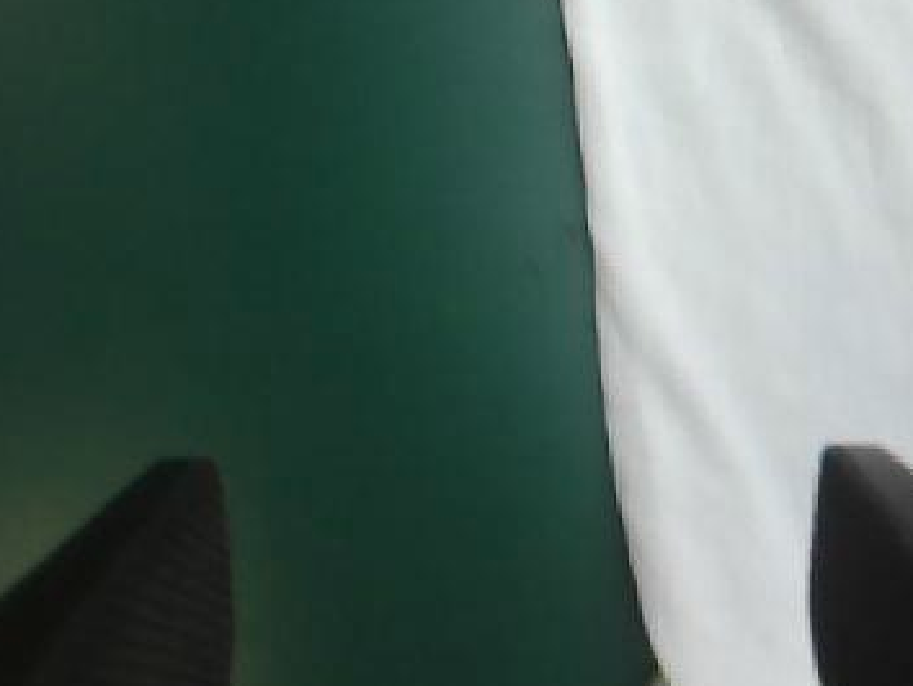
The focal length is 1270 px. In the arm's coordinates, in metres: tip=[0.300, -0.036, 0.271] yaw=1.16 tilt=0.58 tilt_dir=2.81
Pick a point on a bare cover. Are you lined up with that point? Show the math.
Bare cover: at (78, 39)
Spot straight below the gripper: (565, 503)
Gap right in the image ≈ -0.127 m
Gap up in the image ≈ 0.127 m
Image right, in the arm's axes = (cos(yaw), sin(yaw)) = (cos(1.16), sin(1.16)) = (0.399, 0.917)
Image up, in the arm's axes = (-sin(yaw), cos(yaw)) = (-0.917, 0.399)
Move = gap right × image right + gap up × image up = -0.127 × (0.399, 0.917) + 0.127 × (-0.917, 0.399) = (-0.167, -0.066) m
New position = tip + move = (0.300, -0.036) + (-0.167, -0.066) = (0.133, -0.102) m
Length of the move = √((-0.167)² + (-0.066)²) = 0.180 m
Lined up (within 0.02 m)? 0.180 ≥ 0.02, so no
